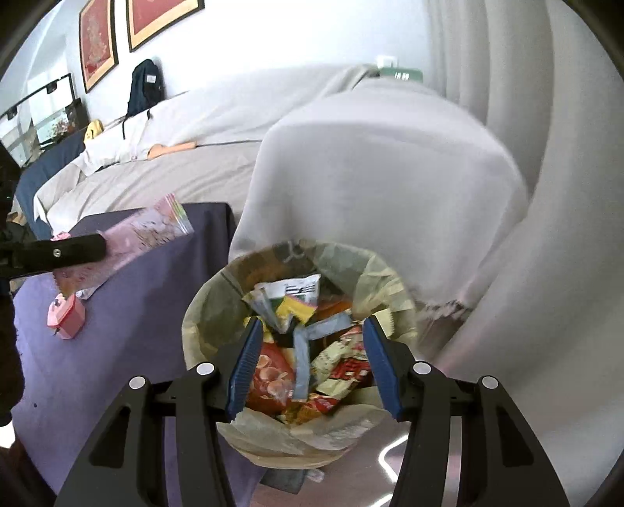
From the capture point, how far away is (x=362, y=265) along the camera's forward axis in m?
0.27

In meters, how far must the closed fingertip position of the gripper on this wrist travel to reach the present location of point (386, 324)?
0.11

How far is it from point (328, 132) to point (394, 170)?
0.08 metres

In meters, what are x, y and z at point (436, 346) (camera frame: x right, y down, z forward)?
(0.210, 0.141, 0.353)

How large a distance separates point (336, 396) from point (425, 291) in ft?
0.57

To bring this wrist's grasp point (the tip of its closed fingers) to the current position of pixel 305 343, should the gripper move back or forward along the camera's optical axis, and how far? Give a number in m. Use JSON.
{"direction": "forward", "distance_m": 0.094}

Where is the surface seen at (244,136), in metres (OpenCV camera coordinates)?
(-0.271, -0.501, 0.832)

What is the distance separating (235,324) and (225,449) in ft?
0.57

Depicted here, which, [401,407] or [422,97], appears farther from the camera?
[422,97]

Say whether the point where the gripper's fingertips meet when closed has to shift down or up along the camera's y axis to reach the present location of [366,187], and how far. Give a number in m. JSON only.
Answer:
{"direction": "up", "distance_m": 0.116}

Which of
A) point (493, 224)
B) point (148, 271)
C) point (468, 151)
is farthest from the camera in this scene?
point (148, 271)

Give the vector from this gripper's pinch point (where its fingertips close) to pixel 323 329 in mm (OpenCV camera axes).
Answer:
(9, 27, 95)

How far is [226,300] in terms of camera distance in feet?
0.83

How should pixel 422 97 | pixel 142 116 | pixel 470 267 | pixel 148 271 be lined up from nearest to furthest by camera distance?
pixel 470 267 → pixel 148 271 → pixel 422 97 → pixel 142 116

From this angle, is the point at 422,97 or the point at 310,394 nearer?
the point at 310,394

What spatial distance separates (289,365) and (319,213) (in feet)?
0.56

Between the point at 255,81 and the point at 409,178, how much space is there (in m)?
0.86

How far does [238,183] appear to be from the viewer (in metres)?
0.54

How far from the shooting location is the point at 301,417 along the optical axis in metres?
0.19

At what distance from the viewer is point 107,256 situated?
12.4 cm

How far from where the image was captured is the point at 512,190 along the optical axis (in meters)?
0.17

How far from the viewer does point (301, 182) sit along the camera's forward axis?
0.855 feet

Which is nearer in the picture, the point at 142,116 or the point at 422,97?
the point at 422,97

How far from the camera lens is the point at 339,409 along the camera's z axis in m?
0.18

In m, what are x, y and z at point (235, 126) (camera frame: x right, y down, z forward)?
(-0.314, -0.556, 0.830)

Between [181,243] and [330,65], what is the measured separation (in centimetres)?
76.4

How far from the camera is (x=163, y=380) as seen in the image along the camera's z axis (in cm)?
20.2
